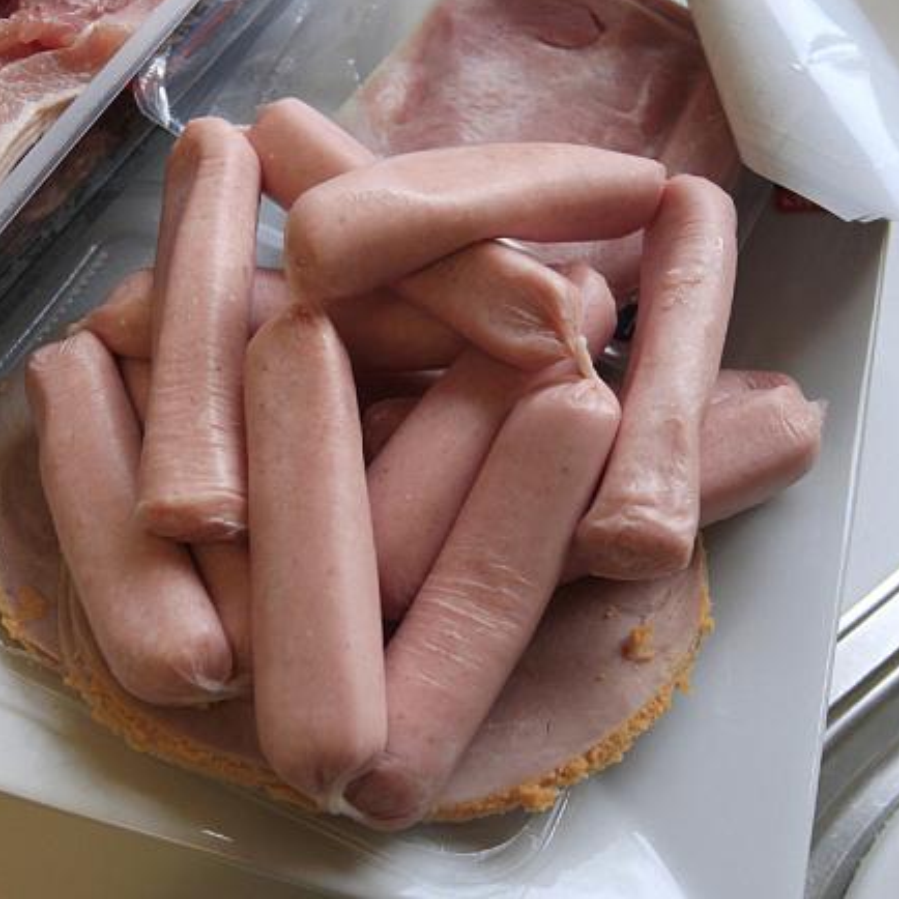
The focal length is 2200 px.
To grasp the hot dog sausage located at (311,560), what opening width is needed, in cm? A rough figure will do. About 2 cm across.
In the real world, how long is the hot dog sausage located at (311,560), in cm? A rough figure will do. About 10 cm, I think.
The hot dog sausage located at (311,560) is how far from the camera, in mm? Roughly 420 mm from the viewpoint.
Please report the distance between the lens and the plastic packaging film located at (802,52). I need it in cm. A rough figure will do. 50 cm, roughly.
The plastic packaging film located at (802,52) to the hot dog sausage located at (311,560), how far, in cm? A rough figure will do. Roughly 18 cm in a straight line.
